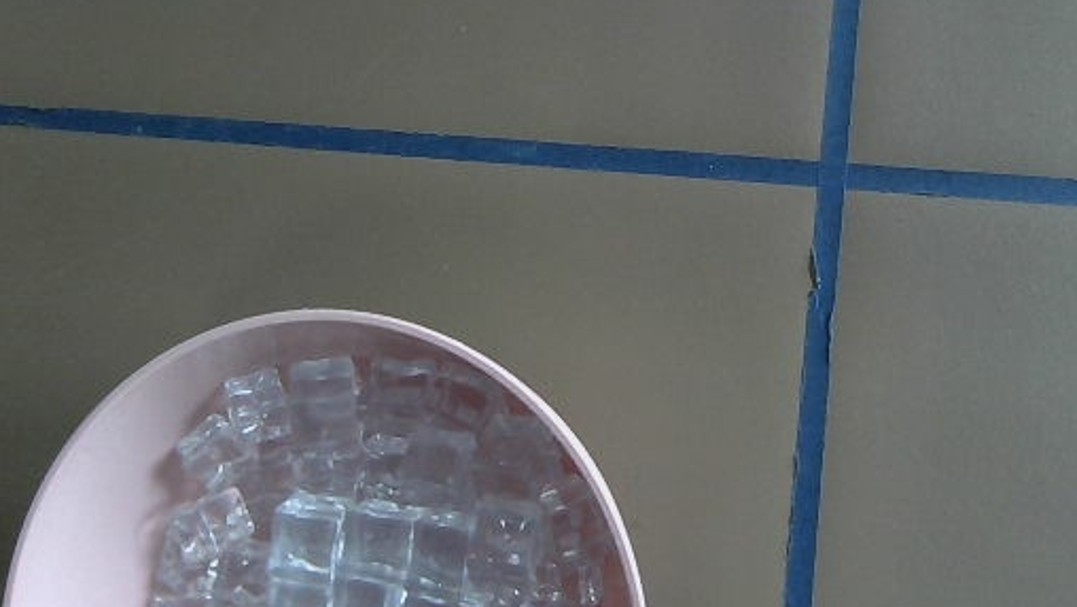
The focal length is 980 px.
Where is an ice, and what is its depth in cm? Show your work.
Location: (259, 406)
Edges: (249, 375), (265, 440)
Span in pixels = sqrt((265 - 249)^2 + (440 - 375)^2) = 67 px
Actual span: about 2.4 cm
Depth = focal length * actual span / span in pixels = 980 * 2.4 / 67 = 35.1 cm
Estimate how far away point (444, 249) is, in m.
0.395
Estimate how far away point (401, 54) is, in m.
0.405
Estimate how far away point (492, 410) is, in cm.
33.9
